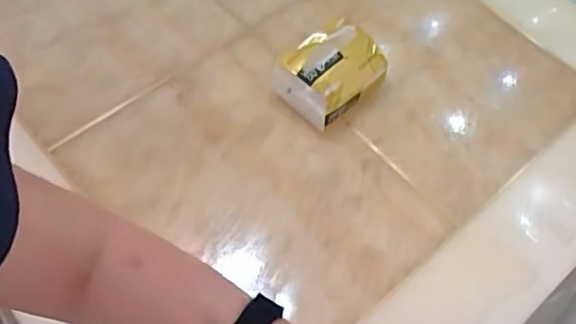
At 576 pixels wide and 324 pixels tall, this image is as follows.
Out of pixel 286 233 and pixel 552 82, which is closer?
pixel 286 233

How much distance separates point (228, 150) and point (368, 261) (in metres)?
0.23

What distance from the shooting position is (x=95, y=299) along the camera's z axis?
1.155 ft

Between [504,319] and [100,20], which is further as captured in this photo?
[100,20]

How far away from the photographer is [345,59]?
0.67 meters

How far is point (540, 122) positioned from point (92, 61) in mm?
626

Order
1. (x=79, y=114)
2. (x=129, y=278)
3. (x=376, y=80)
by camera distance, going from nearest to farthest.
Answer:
(x=129, y=278) → (x=376, y=80) → (x=79, y=114)

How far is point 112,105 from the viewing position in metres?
0.77

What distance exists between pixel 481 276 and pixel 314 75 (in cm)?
30.8

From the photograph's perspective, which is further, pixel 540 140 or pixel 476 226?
pixel 540 140

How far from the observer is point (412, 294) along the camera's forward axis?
2.082ft

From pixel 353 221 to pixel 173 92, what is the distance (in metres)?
0.30

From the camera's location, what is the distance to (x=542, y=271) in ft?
1.98

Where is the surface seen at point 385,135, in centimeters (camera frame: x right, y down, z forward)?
(12.7, -3.4, 71.4)

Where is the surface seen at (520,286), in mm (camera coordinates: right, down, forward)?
(263, 141, 601)

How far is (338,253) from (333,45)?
0.841ft

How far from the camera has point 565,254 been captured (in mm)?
615

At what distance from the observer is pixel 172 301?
352 millimetres

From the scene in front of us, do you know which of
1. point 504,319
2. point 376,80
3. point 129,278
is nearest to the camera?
point 129,278

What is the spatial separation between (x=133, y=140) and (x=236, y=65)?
0.17m

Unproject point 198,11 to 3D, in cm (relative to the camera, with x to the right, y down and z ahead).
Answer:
(-12.9, -22.0, 84.5)

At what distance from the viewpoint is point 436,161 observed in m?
0.70

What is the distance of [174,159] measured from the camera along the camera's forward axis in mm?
700
